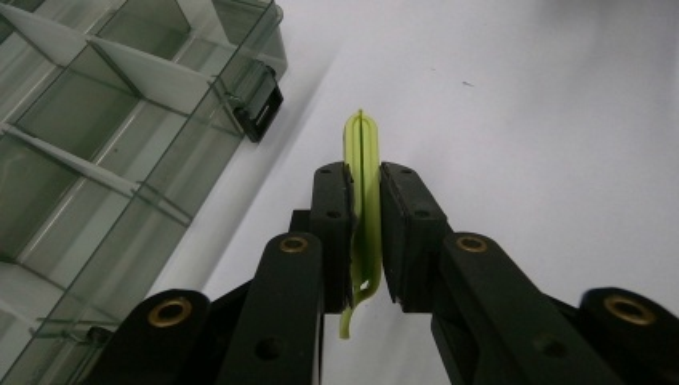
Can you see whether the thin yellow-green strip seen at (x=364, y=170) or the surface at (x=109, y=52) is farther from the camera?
the surface at (x=109, y=52)
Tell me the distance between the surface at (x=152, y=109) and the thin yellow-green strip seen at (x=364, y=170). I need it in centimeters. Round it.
about 14 cm
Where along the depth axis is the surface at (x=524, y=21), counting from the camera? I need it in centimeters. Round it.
about 19 cm
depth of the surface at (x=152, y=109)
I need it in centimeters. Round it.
about 18 cm
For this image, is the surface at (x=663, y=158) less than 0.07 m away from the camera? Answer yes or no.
no
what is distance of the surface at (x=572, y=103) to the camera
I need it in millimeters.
about 169 mm
